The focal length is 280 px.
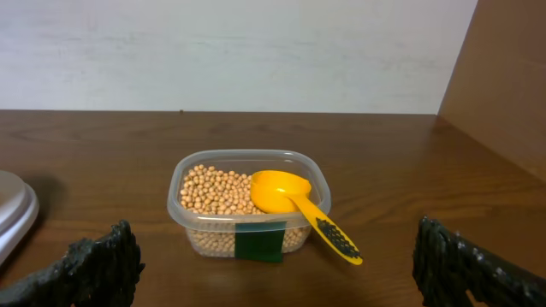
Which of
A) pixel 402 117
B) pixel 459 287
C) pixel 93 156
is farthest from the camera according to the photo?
pixel 402 117

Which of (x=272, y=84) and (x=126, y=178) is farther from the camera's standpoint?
(x=272, y=84)

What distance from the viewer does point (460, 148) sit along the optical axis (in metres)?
0.55

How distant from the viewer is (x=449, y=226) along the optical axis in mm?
355

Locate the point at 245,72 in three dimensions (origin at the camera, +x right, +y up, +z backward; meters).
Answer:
(-0.057, 0.166, -0.567)

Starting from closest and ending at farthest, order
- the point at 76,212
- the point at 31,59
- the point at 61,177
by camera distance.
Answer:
the point at 76,212 < the point at 61,177 < the point at 31,59

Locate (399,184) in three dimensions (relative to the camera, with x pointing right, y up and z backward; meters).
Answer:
(0.194, -0.047, -0.427)

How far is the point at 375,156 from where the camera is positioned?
1.619 ft

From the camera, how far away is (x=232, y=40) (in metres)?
0.53

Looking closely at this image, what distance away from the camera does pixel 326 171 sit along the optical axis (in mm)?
440

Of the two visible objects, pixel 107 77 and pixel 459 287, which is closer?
pixel 459 287

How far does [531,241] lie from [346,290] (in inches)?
10.35

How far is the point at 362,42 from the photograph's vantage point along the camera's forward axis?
1.898 ft

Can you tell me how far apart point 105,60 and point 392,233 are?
0.56 meters

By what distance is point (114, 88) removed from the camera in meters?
0.54

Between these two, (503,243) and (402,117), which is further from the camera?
(402,117)

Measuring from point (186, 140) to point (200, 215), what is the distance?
27.5cm

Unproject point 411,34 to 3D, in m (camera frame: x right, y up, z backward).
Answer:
(0.294, 0.253, -0.589)

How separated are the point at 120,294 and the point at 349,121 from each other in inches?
22.90

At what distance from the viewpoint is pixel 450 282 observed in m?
0.07

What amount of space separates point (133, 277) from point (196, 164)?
0.733 feet

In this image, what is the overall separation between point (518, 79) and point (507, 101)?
42mm

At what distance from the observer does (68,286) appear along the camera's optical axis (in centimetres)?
6.6
